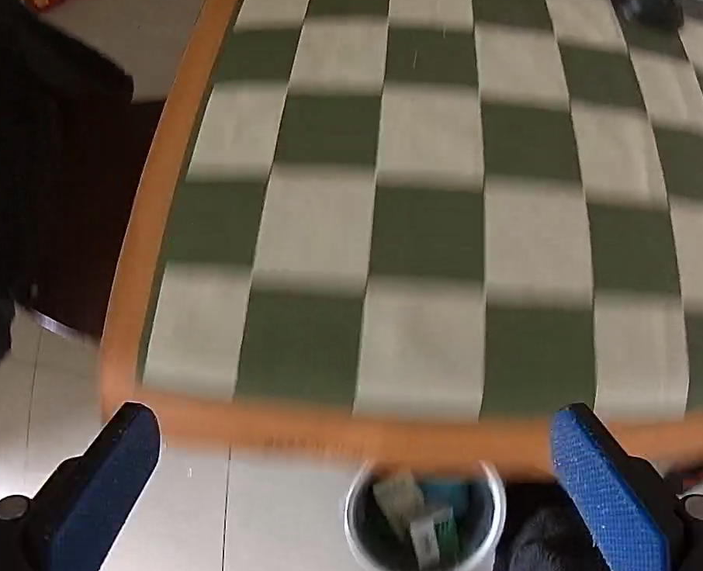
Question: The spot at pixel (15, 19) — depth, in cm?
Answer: 57.3 cm.

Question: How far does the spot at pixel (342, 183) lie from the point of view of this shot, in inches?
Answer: 11.9 in.

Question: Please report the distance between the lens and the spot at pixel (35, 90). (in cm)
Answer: 65.8 cm.

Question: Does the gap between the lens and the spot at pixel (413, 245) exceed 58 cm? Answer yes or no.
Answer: No.

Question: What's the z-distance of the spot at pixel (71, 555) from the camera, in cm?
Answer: 6.7 cm.

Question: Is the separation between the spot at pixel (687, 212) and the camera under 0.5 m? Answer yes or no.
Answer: Yes.

